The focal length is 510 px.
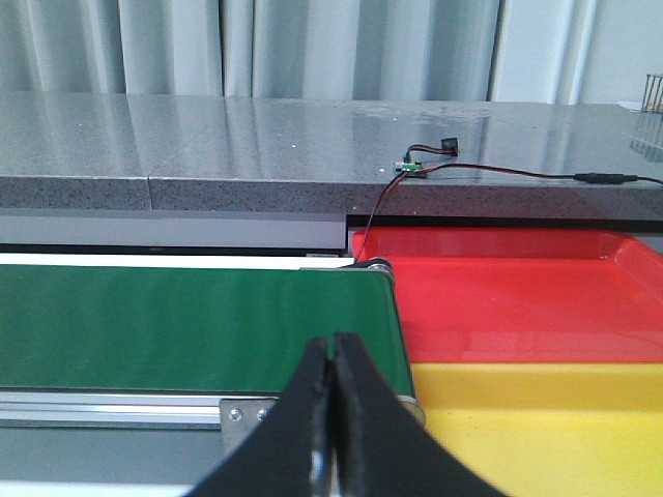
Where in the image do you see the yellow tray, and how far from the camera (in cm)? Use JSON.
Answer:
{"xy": [539, 436], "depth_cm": 34.8}

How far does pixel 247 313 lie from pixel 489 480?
0.188 meters

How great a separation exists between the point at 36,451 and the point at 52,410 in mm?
45

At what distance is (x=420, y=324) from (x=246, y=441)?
417 millimetres

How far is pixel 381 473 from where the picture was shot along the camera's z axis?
0.211ft

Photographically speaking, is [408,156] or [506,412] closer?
[506,412]

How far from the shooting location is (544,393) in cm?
36.8

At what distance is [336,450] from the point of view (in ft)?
0.311

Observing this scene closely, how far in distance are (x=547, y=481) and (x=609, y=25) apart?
1.071 metres

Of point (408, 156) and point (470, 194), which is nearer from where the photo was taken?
point (470, 194)

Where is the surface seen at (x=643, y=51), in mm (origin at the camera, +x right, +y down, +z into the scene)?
(676, -396, 1100)

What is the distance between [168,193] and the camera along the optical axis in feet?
1.854

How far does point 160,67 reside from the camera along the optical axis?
1.116 m

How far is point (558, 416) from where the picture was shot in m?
0.364

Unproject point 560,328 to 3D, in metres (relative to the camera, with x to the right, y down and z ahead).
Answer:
(0.214, 0.085, 0.473)

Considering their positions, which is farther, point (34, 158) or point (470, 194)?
point (34, 158)

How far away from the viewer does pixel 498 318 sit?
488 mm

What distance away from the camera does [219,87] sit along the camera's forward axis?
1.131 meters
